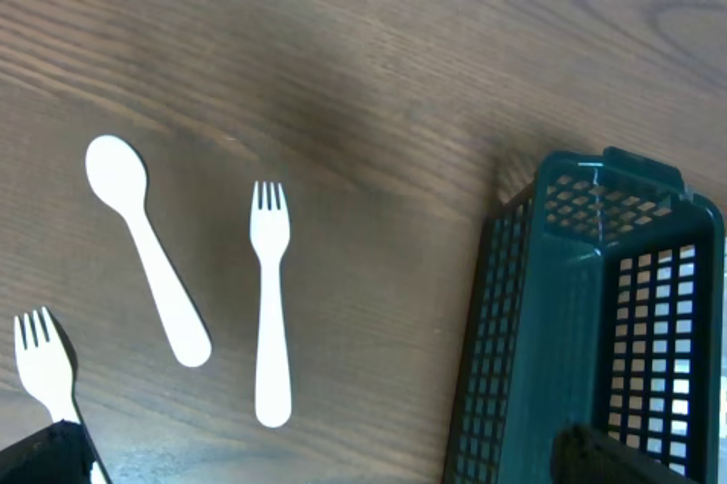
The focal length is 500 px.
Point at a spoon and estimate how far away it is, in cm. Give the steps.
Location: (115, 165)
Edges: (98, 137), (207, 358)
Apparent size = √((207 - 98)² + (358 - 137)²) = 246 px
Actual size ≈ 16.0 cm
Distance = focal length × actual size / apparent size = 500 × 16.0 / 246 = 32.5 cm
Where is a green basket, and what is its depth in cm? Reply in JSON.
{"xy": [595, 334], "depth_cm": 36.0}
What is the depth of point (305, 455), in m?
0.309
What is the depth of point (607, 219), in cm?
33.3
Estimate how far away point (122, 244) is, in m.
0.311
